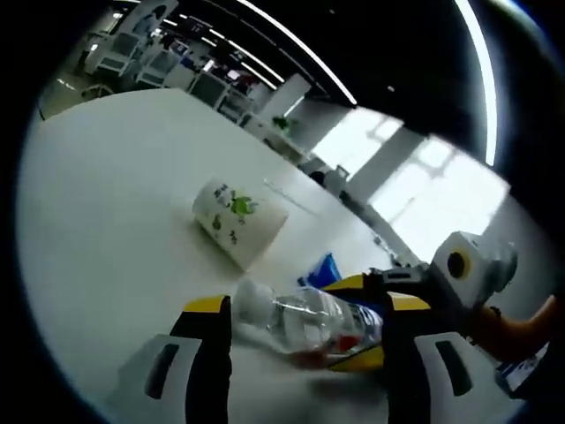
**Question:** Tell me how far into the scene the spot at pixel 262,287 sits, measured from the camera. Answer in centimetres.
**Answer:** ~12.2 cm

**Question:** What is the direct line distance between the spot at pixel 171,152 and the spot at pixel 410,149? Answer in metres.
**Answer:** ~3.467 m

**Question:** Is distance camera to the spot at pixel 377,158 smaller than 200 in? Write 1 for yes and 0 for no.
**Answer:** 1

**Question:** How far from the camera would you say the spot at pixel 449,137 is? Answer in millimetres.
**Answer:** ~2206 mm

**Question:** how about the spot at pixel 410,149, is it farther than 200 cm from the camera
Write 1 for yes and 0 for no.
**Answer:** 1

